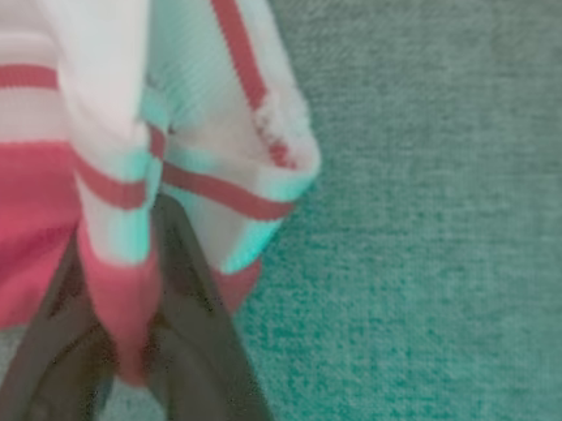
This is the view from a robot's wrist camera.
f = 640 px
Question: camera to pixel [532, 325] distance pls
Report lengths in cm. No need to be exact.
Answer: 11 centimeters.

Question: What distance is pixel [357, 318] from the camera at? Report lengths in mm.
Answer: 109 millimeters.

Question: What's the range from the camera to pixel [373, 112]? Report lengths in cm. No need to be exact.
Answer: 10 centimeters.

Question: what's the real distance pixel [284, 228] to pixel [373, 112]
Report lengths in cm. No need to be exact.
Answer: 2 centimeters.

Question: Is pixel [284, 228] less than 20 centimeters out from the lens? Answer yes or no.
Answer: Yes.

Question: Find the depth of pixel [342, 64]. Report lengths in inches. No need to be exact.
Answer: 4 inches.

